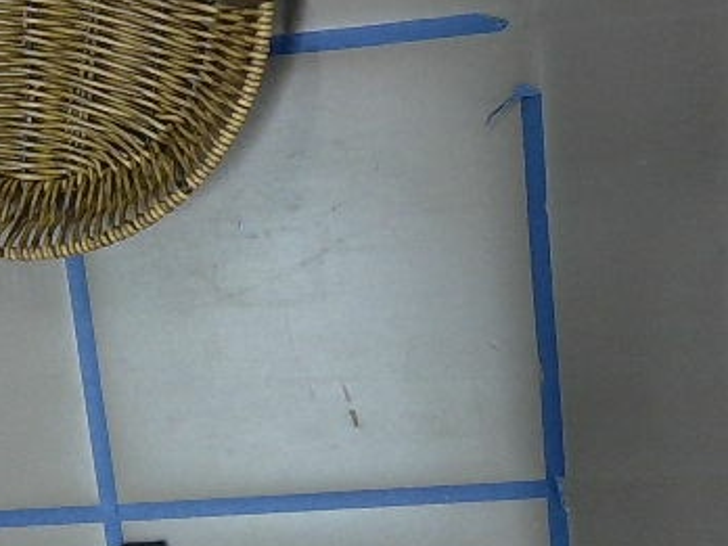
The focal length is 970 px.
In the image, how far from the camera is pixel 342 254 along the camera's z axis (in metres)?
0.486

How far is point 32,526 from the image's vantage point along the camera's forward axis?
1.738ft

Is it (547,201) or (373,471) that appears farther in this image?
(373,471)

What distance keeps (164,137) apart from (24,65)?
78 mm

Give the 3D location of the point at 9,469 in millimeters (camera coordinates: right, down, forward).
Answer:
(-191, 106, 525)

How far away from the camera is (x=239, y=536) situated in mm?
520

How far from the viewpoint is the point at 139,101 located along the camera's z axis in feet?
1.550

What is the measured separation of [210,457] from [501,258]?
0.185m

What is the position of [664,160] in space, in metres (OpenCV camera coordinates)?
(0.144, -0.054, 0.463)

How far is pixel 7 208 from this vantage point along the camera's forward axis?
48.0 cm

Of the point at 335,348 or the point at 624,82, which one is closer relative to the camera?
the point at 624,82

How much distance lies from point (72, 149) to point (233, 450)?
0.575 ft

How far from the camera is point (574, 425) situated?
49.1cm

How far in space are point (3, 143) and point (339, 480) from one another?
0.795ft

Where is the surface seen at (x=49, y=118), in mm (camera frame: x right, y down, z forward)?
(-156, -77, 479)

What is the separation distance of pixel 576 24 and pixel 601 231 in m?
0.100

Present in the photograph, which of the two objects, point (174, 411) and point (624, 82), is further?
point (174, 411)

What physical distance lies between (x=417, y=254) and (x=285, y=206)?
70mm

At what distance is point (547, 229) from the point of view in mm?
474

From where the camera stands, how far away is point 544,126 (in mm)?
465

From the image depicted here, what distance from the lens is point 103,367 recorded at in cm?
50.9
